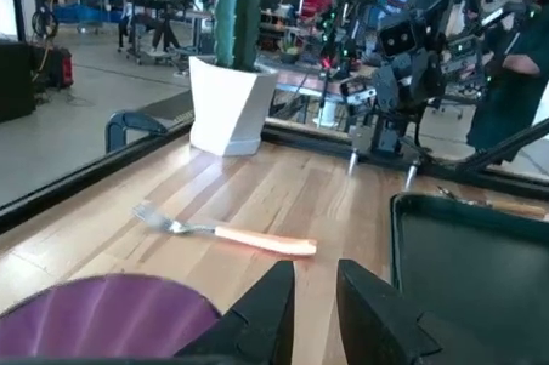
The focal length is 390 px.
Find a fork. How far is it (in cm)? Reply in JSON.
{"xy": [287, 245], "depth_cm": 41.8}
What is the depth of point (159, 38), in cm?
542.0
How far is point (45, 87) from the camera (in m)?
3.925
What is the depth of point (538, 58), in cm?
168.6
